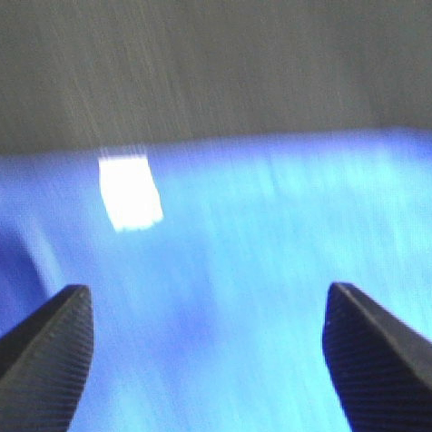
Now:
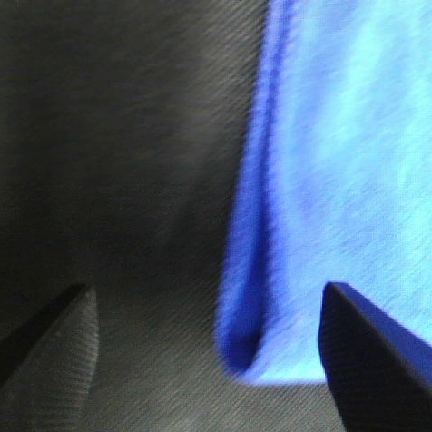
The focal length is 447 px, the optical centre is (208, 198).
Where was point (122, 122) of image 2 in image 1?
out of view
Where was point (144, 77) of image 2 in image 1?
out of view
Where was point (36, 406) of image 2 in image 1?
on the gripper
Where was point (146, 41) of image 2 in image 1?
out of view
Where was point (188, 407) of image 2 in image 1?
out of view
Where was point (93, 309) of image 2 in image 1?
on the gripper
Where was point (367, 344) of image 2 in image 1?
on the gripper
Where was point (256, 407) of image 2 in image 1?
out of view
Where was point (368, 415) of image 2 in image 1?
on the gripper
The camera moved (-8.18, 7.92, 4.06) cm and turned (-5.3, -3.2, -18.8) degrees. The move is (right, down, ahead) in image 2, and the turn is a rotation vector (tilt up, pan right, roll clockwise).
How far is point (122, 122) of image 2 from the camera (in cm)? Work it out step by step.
Same point in image 1: out of view, so can't triangulate
Estimated depth ≈ 12.4 cm
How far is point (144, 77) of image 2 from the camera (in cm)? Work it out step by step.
Same point in image 1: out of view, so can't triangulate
Estimated depth ≈ 12.5 cm
